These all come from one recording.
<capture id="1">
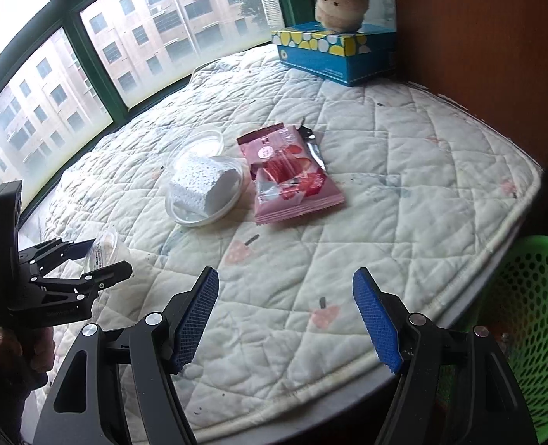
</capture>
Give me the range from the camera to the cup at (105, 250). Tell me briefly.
About 7.9 inches from the camera.
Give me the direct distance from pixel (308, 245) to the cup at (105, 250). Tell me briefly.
Roughly 8.0 inches in a straight line.
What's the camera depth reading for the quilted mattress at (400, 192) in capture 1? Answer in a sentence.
The camera is 7.7 inches from the quilted mattress at (400, 192) in capture 1.
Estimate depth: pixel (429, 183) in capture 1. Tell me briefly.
Somewhere near 7.5 inches.
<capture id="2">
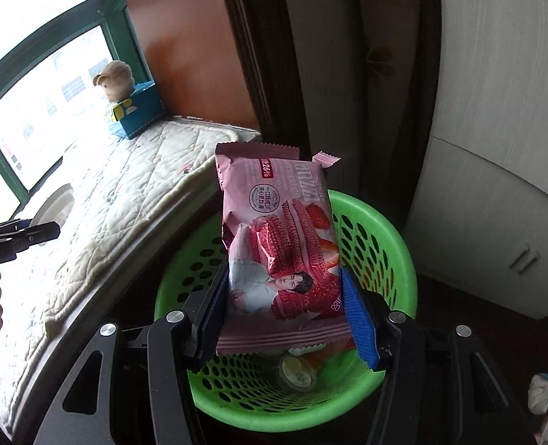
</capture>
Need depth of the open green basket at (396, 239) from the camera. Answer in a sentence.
It's 8.2 inches away.
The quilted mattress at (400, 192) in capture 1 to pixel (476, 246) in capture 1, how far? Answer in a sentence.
I get 3.5 inches.
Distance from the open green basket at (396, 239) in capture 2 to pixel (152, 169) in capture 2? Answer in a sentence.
I get 13.2 inches.
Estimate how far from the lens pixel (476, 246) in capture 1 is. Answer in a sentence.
The depth is 5.7 inches.
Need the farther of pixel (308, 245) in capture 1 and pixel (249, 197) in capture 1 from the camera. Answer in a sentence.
The farther one is pixel (249, 197) in capture 1.
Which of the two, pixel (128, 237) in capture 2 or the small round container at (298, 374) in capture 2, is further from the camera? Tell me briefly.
the small round container at (298, 374) in capture 2
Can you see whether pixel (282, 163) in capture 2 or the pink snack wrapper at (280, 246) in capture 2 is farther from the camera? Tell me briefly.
Probably pixel (282, 163) in capture 2.
